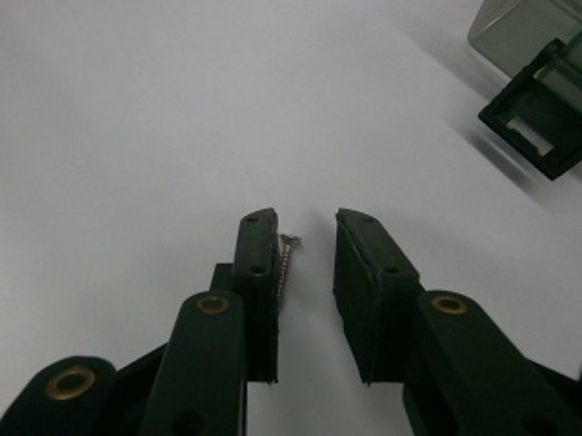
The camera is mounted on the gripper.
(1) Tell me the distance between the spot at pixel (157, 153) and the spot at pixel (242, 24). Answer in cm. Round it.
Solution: Roughly 6 cm.
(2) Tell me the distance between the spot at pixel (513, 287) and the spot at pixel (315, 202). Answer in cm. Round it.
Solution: Roughly 6 cm.
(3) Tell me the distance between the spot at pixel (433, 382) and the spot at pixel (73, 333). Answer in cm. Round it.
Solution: Roughly 11 cm.
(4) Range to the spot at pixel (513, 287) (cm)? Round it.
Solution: Roughly 11 cm.
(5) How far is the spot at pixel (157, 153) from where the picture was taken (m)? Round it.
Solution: Roughly 0.13 m.
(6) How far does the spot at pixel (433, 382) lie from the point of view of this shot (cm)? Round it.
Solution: Roughly 7 cm.
